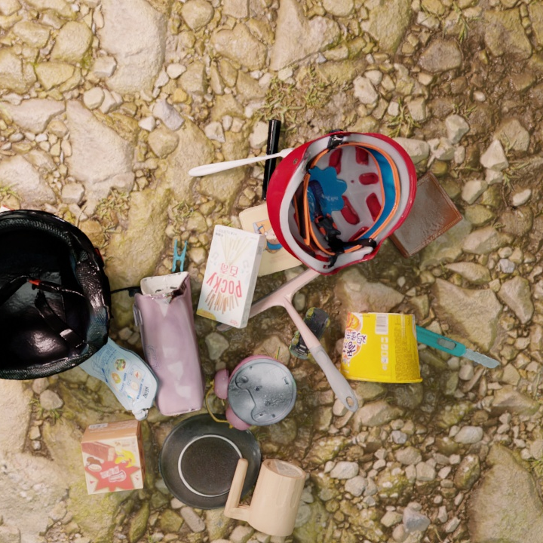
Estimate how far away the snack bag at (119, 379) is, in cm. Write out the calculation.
Edges: (84, 361), (145, 417)
Actual size across the line of sight ≈ 13.3 cm
Size in pixels = √((145 - 84)² + (417 - 361)²) = 83 px
Focal length ≈ 690 px
Distance = focal length × actual size / size in pixels = 690 × 13.3 / 83 = 110.6 cm
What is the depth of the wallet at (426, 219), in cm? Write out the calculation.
Edges: (390, 238), (449, 196)
Actual size across the line of sight ≈ 12.2 cm
Size in pixels = √((449 - 390)² + (238 - 196)²) = 72 px
Distance = focal length × actual size / size in pixels = 690 × 12.2 / 72 = 116.9 cm
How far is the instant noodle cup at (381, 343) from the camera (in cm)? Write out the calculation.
Edges: (341, 354), (418, 354)
Actual size across the line of sight ≈ 12.7 cm
Size in pixels = 418 - 341 = 77 px
Distance = focal length × actual size / size in pixels = 690 × 12.7 / 77 = 113.8 cm
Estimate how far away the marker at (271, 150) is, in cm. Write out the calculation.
Edges: (273, 118), (264, 198)
Actual size across the line of sight ≈ 13.3 cm
Size in pixels = √((273 - 264)² + (198 - 118)²) = 81 px
Distance = focal length × actual size / size in pixels = 690 × 13.3 / 81 = 113.3 cm
